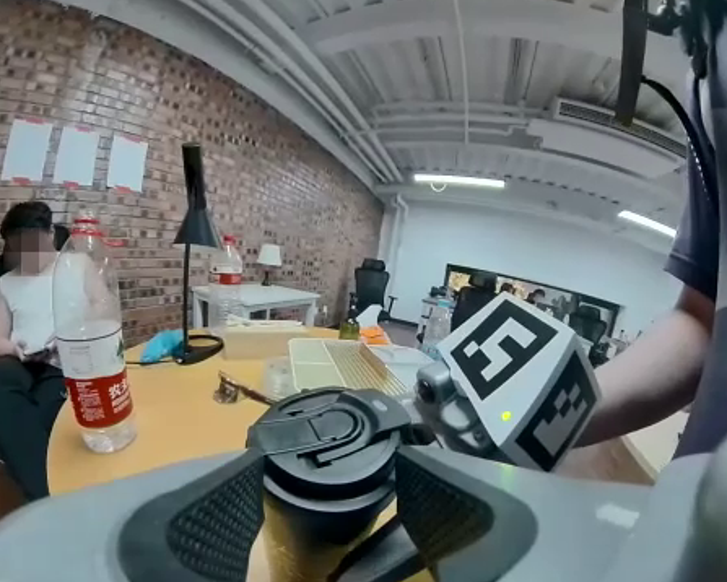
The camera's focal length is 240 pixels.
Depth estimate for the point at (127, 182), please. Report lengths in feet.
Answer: The distance from the camera to the point at (127, 182) is 3.1 feet.
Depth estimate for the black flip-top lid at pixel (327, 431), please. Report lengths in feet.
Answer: The distance from the camera to the black flip-top lid at pixel (327, 431) is 0.4 feet.
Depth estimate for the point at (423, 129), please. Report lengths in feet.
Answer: The distance from the camera to the point at (423, 129) is 8.6 feet.
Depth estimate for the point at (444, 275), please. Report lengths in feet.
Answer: The distance from the camera to the point at (444, 275) is 14.5 feet.
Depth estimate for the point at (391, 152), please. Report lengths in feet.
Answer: The distance from the camera to the point at (391, 152) is 12.0 feet.
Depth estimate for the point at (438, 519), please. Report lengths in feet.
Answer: The distance from the camera to the point at (438, 519) is 0.2 feet.
